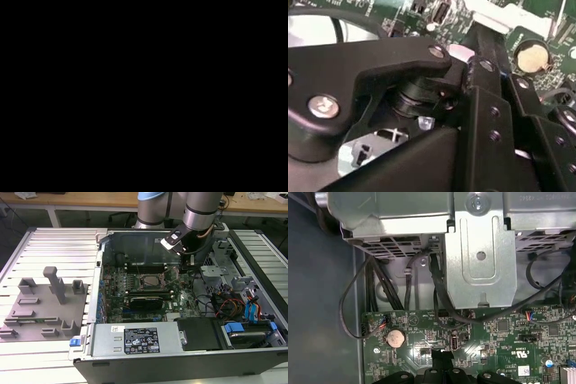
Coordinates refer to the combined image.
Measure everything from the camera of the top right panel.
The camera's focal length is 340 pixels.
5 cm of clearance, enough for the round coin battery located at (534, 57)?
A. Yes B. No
A
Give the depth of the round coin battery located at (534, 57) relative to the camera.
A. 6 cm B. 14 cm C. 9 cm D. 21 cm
D
